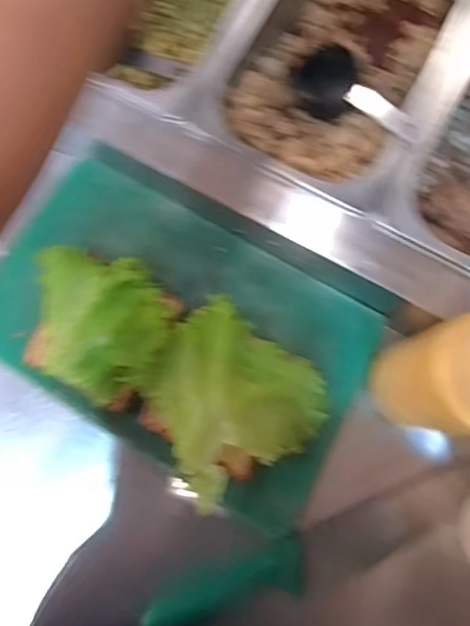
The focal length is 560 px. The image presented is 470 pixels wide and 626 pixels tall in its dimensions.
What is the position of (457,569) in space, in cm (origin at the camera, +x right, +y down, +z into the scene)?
(17.0, 19.1, 47.2)

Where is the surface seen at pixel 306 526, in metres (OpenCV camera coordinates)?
(0.058, 0.170, 0.497)

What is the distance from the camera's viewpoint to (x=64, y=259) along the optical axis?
46.6 cm

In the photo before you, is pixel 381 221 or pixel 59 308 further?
pixel 59 308

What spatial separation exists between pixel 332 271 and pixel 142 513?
10.00 inches

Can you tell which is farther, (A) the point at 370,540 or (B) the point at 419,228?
(A) the point at 370,540

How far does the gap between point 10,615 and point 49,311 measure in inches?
9.62

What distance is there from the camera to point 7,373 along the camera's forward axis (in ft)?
1.692

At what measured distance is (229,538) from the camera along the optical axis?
0.493 metres

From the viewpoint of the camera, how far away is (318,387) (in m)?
0.465

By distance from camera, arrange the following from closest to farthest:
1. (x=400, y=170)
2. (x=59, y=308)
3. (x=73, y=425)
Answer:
(x=400, y=170)
(x=59, y=308)
(x=73, y=425)

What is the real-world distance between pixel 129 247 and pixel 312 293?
171mm

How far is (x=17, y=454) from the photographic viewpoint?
1.668ft

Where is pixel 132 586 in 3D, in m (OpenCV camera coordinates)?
(-0.080, 0.205, 0.473)

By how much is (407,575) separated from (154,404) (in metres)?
0.240

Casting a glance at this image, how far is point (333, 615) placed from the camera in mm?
487

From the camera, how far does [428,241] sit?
0.429m

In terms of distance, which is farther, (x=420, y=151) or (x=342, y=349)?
(x=342, y=349)

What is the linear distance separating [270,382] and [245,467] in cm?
6.5

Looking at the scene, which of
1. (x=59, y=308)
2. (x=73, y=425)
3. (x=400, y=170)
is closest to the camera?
(x=400, y=170)

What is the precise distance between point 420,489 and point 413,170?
10.24 inches

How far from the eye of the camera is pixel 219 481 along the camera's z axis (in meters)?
0.436

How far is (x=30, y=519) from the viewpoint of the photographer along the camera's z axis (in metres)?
0.512
